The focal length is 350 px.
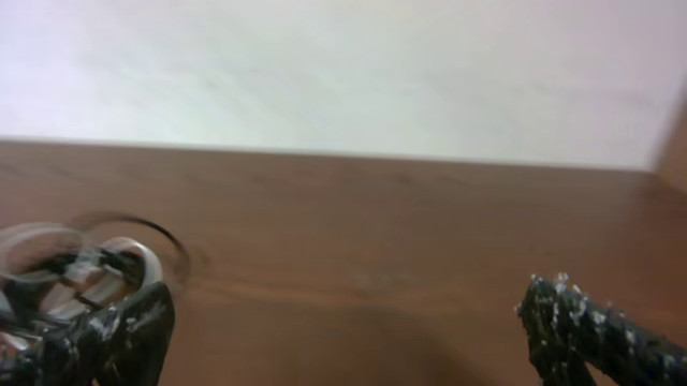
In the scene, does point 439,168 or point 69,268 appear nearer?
point 69,268

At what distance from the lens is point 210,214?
1.463 feet

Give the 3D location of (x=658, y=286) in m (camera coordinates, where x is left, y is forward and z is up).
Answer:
(-0.338, 0.366, -0.102)

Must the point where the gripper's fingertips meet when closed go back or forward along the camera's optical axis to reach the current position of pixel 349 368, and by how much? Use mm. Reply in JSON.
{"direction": "forward", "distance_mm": 176}

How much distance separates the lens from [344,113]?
1.949ft

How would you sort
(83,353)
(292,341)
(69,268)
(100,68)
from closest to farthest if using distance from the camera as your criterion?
1. (83,353)
2. (292,341)
3. (69,268)
4. (100,68)

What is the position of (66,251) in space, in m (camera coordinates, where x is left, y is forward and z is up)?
(0.296, 0.372, -0.065)

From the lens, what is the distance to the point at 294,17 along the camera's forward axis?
526mm

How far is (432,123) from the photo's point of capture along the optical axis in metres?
0.600

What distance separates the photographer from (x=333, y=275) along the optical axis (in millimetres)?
361

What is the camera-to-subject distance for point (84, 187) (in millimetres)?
493

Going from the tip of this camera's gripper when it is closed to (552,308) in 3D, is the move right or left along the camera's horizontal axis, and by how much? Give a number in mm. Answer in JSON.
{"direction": "right", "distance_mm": 50}

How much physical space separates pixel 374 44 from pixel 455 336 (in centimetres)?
43.1

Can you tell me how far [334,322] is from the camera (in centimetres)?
30.9

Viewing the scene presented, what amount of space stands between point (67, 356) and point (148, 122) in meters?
0.635

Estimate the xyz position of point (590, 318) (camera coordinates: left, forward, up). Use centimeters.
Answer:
(-5.3, 7.2, -2.7)

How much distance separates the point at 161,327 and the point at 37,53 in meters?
0.700

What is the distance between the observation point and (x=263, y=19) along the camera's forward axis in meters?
0.527

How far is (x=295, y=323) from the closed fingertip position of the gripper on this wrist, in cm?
23.0

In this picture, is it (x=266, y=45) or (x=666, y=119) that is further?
(x=666, y=119)

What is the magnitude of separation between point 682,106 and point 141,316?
80.5 cm

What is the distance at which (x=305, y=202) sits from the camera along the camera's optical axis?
1.593ft

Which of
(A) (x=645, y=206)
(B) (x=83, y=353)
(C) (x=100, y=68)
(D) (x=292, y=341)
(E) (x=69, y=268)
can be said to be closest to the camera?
(B) (x=83, y=353)

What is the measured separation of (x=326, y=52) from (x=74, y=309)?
45.9 cm

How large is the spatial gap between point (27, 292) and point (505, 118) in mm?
666

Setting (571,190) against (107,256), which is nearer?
(107,256)

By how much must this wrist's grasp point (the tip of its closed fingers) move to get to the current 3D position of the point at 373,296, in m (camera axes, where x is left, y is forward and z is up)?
(-0.032, 0.243, -0.068)
